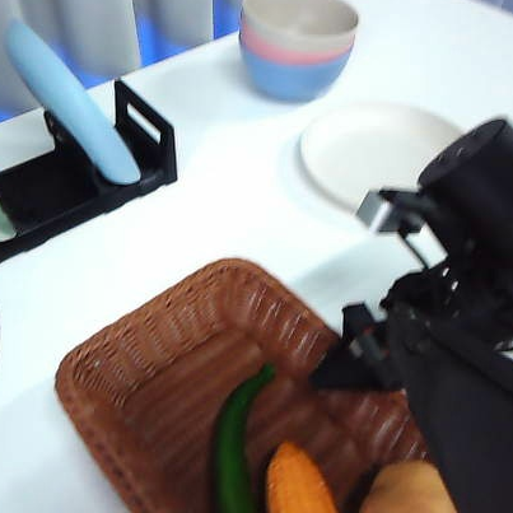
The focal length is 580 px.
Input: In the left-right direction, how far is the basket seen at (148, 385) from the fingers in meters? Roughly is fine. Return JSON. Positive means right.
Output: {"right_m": -0.04}
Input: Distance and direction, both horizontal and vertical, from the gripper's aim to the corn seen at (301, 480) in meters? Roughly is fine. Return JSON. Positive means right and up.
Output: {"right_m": 0.07, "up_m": -0.23}
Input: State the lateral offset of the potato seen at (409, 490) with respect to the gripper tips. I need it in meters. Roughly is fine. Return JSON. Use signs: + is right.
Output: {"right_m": 0.13}
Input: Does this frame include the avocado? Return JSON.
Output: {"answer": false}
